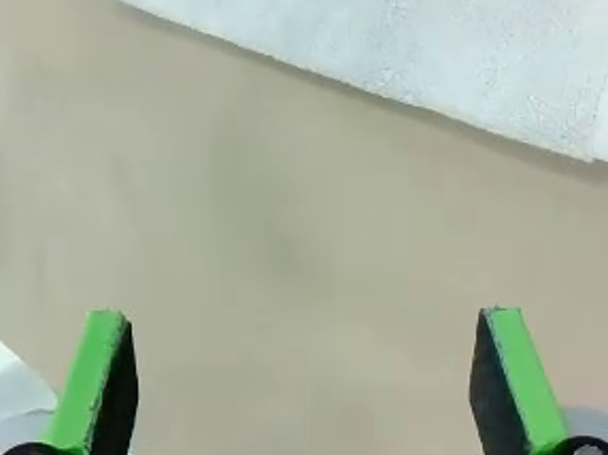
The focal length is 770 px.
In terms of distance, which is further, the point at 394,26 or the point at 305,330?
the point at 305,330

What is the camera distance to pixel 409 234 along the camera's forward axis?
38.2 cm

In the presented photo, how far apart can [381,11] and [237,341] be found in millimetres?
218

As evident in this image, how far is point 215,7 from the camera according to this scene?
43.2 centimetres

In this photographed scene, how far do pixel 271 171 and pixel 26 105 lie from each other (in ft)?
0.819

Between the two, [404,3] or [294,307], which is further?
[294,307]

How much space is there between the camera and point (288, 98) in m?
0.413

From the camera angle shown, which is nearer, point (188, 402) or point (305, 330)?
point (305, 330)

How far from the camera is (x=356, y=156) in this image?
39.3 centimetres

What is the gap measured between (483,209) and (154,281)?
243mm

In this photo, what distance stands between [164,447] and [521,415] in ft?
1.472

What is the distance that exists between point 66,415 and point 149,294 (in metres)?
0.392

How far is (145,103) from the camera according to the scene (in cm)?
48.3

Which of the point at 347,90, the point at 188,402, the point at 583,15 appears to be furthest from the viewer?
the point at 188,402

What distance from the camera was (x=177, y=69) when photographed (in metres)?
0.460

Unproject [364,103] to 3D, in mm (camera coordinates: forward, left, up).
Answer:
(385, -31, 62)

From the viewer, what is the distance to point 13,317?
0.630 metres

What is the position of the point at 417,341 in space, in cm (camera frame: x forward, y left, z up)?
(38.9, -5.8, -5.9)

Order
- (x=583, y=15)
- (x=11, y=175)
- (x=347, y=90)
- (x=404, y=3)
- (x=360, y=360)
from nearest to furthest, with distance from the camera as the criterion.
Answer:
(x=583, y=15) → (x=404, y=3) → (x=347, y=90) → (x=360, y=360) → (x=11, y=175)

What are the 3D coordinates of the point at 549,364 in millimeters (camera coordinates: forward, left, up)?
(347, -115, -66)

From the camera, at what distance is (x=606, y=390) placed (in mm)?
332

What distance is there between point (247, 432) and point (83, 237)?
188 mm

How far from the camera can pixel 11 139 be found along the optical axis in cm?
58.9
